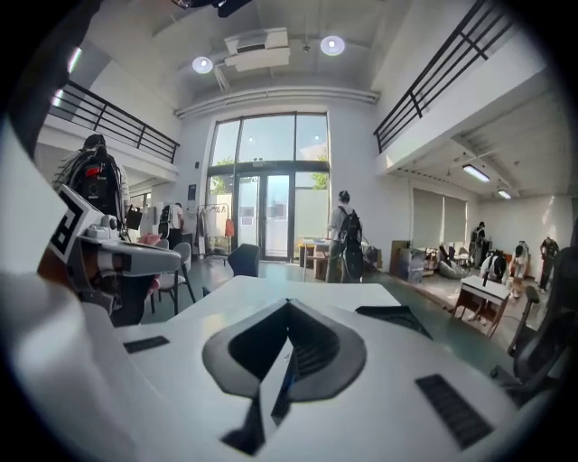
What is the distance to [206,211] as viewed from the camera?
11.733 ft

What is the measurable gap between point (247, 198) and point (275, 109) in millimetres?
2851

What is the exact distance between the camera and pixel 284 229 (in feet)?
11.892

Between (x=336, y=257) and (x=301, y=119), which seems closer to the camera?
(x=336, y=257)

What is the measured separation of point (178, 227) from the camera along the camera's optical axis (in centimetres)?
289.5

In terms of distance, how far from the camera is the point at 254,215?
144.36 inches

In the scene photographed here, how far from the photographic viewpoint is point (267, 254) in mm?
3711

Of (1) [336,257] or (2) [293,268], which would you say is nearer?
(1) [336,257]

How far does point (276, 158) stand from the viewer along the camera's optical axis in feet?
11.500

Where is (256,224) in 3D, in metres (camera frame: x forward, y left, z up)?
(3.679, 0.940, 0.247)

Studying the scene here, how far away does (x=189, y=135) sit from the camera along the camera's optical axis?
332.6 cm

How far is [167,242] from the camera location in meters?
1.735

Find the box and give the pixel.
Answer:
(395, 312)

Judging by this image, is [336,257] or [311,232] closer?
[336,257]

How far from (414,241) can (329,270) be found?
3137 millimetres

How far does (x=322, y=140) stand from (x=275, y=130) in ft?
4.696

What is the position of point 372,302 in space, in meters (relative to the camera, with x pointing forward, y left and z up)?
(0.486, -0.338, -0.290)

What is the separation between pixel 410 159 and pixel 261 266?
396.5 cm
